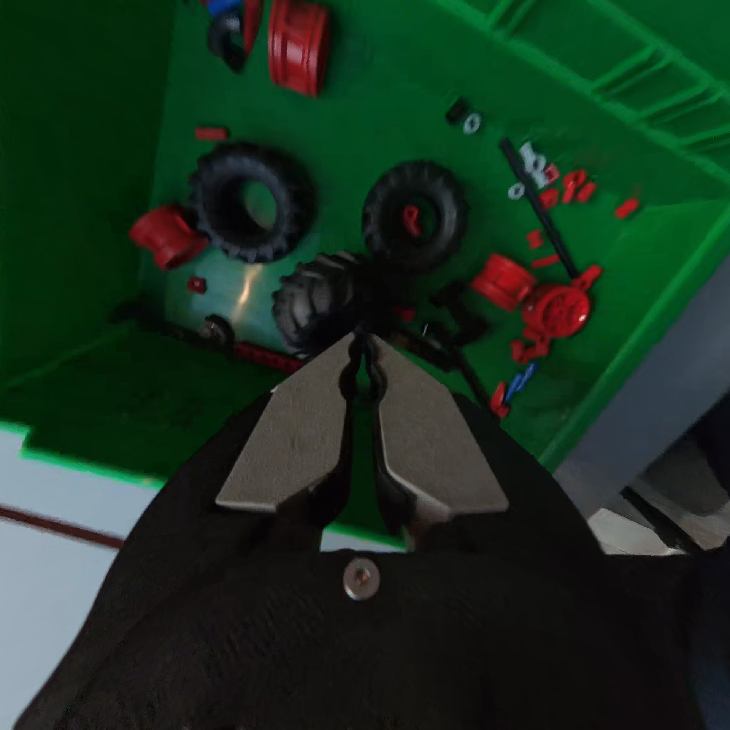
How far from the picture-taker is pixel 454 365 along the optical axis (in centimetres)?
21.1

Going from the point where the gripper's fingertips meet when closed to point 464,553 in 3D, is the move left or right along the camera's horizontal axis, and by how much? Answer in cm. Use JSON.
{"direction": "right", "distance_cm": 1.9}

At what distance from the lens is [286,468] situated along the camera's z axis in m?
0.07

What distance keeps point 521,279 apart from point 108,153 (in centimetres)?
20.8

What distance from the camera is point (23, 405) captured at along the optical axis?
12.3cm

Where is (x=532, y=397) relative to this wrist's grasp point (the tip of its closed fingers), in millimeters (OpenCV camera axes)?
(117, 38, 61)

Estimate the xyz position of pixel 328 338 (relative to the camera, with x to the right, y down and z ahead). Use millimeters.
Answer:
(-18, -13, 149)

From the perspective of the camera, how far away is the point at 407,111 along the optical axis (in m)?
0.16

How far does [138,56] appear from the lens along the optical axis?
0.14 m

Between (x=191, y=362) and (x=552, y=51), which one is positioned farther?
(x=191, y=362)

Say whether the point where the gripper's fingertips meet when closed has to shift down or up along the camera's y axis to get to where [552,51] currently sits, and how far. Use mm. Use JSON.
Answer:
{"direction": "up", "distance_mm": 102}

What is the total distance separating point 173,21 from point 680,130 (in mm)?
227

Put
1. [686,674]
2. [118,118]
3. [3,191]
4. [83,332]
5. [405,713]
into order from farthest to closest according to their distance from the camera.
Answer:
[686,674]
[83,332]
[118,118]
[3,191]
[405,713]

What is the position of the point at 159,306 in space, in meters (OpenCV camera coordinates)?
(-0.128, -0.036, 0.190)

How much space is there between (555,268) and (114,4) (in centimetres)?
24.4

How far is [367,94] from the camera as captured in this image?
0.15 metres

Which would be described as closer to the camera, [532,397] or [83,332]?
[83,332]

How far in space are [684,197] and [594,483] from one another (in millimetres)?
226

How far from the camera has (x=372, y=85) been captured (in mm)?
154

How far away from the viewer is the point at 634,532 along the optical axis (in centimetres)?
147.3

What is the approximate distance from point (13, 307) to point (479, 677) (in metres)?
0.18

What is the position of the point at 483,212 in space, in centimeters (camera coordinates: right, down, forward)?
(6.9, -8.9, 17.9)

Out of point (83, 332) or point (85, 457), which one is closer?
point (85, 457)

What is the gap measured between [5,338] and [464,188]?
22.5cm

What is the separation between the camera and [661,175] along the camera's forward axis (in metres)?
0.15

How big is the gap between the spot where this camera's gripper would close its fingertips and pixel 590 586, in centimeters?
12.0

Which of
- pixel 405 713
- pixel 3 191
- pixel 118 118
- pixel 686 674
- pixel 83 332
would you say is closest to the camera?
pixel 405 713
